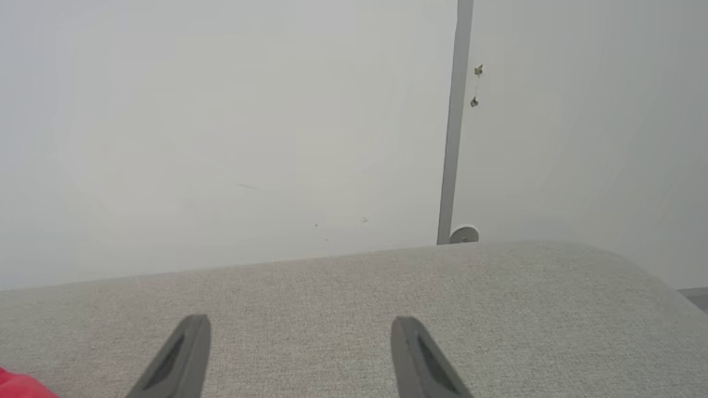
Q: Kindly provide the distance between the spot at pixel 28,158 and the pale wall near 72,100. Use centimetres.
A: Roughly 9.2 centimeters.
